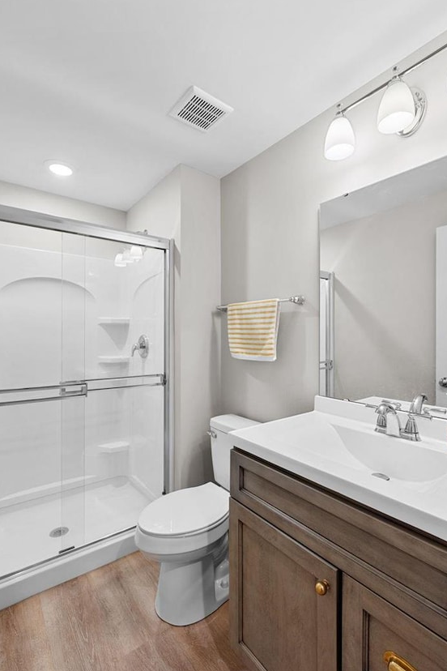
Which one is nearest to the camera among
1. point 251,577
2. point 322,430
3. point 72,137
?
point 251,577

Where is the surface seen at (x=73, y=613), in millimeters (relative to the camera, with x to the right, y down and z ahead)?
(-665, 1222, 1536)

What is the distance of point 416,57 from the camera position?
1.25 m

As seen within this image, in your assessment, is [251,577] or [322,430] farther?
[322,430]

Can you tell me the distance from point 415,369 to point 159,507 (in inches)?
49.6

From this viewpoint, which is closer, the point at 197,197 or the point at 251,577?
the point at 251,577

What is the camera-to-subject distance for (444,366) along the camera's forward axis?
1203mm

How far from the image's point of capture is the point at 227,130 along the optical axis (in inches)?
68.2

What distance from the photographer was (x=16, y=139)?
181 cm

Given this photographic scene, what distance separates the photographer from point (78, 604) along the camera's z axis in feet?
5.22

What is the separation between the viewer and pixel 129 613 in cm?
153

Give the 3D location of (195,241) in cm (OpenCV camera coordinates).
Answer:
(-18, -60, 213)

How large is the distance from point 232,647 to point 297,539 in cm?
61

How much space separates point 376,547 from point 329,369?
871 mm

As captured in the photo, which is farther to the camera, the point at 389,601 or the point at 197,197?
the point at 197,197

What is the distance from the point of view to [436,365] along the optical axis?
1.22 metres

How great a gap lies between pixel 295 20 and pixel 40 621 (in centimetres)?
255

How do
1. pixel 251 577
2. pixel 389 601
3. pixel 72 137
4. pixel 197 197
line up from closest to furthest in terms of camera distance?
pixel 389 601 < pixel 251 577 < pixel 72 137 < pixel 197 197

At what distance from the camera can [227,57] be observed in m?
1.28

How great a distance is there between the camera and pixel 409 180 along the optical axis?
4.19ft

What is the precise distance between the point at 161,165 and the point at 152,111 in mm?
506

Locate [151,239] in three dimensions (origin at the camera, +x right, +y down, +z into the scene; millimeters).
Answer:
(-445, -593, 2067)

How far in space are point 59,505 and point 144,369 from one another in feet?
2.90
